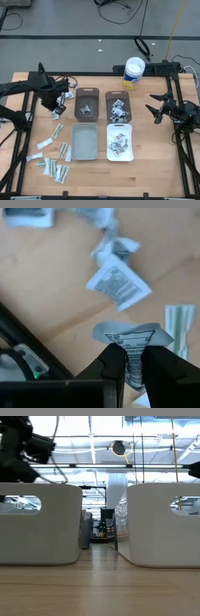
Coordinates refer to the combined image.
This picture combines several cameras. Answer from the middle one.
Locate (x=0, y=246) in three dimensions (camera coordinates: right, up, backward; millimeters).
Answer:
(-98, 62, -187)

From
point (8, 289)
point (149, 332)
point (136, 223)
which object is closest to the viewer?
point (149, 332)

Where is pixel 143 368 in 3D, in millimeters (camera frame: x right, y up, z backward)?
(22, -31, -90)

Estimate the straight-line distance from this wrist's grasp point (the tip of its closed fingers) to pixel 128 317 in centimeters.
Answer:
10.3

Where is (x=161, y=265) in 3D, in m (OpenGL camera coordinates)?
(0.063, 0.044, -0.179)

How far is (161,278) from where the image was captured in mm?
185

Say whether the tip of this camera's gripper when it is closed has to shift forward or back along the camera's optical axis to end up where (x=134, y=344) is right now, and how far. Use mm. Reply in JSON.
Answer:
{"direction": "back", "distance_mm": 22}

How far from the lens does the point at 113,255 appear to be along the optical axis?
0.168m

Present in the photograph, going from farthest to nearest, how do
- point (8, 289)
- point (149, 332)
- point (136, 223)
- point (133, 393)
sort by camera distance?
point (133, 393) > point (8, 289) > point (136, 223) > point (149, 332)

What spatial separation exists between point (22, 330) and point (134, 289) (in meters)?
0.140

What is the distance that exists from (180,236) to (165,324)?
0.099 meters

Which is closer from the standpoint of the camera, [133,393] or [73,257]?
[73,257]

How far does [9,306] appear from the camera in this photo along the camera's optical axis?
0.218m

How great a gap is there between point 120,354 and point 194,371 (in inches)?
1.16

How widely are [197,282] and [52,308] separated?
16.4cm

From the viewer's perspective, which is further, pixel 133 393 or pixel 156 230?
pixel 133 393

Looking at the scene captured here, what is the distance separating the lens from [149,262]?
0.587 feet

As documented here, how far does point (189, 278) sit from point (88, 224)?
0.378 ft

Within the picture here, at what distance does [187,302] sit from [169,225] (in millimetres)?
85

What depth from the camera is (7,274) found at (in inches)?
7.87

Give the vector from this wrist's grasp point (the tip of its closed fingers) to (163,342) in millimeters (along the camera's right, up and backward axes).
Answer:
(13, 3, 22)

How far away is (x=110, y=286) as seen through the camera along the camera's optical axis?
0.184 meters

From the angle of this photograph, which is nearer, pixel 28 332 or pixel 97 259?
pixel 97 259

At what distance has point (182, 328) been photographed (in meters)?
0.208

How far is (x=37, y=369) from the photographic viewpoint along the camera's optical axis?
230 millimetres

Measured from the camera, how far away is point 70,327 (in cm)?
22.3

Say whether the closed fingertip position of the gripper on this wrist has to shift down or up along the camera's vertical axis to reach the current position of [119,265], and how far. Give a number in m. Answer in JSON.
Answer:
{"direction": "up", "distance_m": 0.061}
